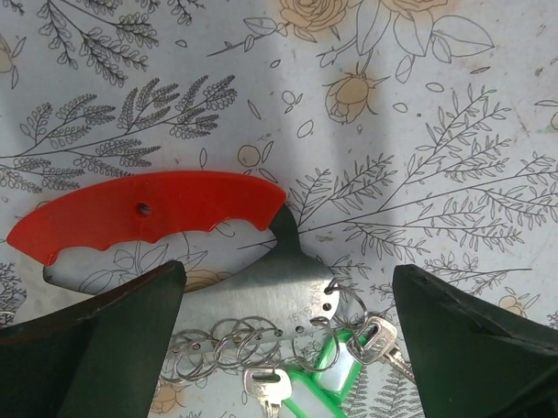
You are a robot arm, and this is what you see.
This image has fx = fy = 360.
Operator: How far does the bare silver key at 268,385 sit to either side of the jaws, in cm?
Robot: left: 1.0
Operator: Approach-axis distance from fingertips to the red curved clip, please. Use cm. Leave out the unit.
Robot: 1.9
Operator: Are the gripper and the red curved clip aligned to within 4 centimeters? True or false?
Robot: False
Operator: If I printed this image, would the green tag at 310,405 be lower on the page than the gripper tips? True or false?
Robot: True
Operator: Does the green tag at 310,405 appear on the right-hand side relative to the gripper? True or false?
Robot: True
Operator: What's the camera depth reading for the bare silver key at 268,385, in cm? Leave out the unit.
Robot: 18.1
